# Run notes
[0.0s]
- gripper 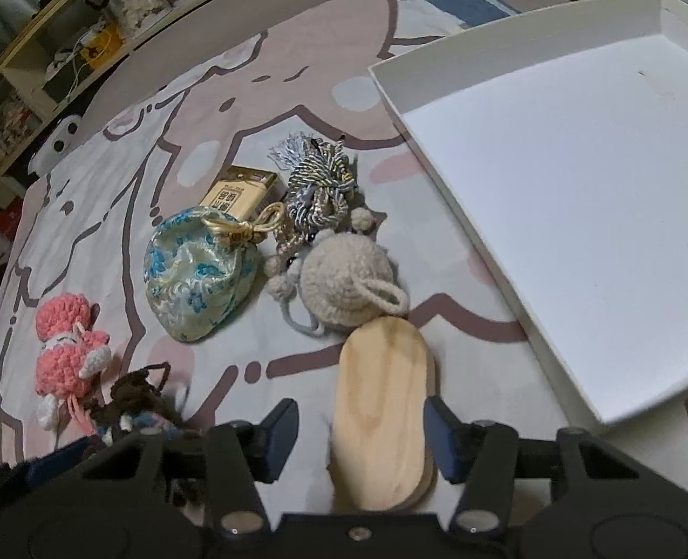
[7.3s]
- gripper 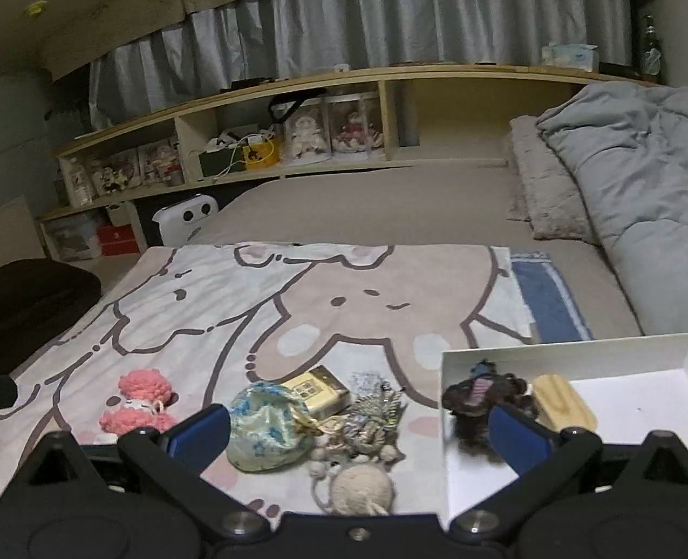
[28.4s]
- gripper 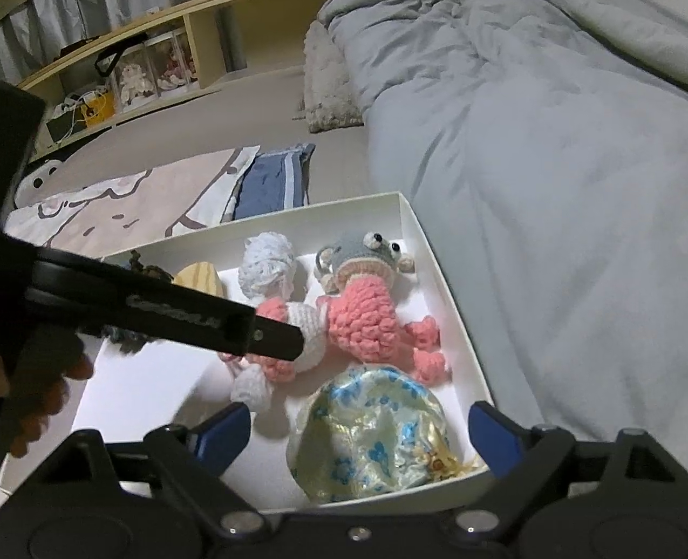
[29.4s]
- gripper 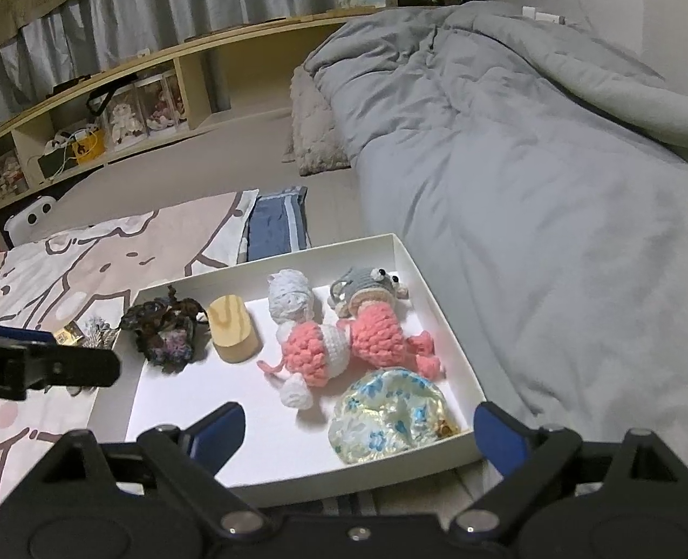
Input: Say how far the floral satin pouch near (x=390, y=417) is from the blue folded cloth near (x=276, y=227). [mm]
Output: I'd say 387 mm.
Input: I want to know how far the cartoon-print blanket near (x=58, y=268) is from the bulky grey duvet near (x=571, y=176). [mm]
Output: They're about 810 mm apart.
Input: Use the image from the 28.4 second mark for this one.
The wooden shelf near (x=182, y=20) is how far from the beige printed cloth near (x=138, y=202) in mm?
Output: It comes to 768 mm.
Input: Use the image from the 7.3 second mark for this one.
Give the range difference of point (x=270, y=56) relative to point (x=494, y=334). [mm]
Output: I'd say 908 mm.
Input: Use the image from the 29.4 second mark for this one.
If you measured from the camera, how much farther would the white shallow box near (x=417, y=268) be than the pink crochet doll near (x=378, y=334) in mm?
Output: Approximately 59 mm.
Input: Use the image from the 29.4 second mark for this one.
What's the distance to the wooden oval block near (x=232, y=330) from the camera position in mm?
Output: 393 mm.
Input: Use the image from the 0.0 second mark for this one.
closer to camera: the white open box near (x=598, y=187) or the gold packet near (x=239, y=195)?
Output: The white open box is in front.
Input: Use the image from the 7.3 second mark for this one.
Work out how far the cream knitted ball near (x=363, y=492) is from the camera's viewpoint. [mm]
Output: 262 mm or so.
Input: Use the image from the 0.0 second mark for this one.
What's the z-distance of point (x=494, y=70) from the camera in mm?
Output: It's about 276 mm away.
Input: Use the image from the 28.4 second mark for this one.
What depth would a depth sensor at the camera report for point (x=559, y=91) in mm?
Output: Looks like 274 mm.
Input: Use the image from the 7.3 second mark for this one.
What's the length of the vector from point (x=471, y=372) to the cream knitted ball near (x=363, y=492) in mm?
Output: That's roughly 177 mm.
